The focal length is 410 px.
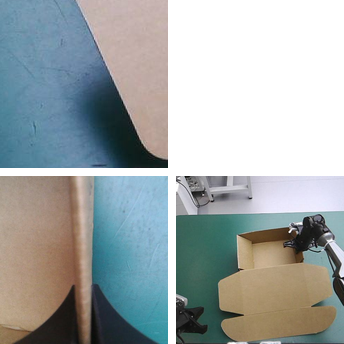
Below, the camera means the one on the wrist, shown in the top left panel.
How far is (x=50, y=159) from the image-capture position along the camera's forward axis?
0.921 ft

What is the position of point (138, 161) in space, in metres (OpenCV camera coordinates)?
(0.038, 0.054, 0.281)

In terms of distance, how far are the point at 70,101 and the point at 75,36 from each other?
0.179ft

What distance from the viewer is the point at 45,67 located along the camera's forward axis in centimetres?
31.0

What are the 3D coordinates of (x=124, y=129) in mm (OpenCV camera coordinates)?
(29, 32, 291)

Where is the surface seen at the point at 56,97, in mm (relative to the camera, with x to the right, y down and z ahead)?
(-20, 10, 300)

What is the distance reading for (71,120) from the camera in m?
0.29

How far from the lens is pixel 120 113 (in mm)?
296

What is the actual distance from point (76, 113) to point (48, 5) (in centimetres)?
9.5

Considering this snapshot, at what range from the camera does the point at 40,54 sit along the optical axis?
1.032ft

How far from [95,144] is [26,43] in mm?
94

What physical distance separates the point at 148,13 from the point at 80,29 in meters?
0.11

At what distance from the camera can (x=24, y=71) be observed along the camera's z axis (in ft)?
1.01

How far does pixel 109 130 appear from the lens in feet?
0.95

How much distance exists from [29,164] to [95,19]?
110 millimetres

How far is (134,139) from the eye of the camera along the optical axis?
288 millimetres

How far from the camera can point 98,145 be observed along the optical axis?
285 mm

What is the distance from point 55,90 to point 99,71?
3.6cm
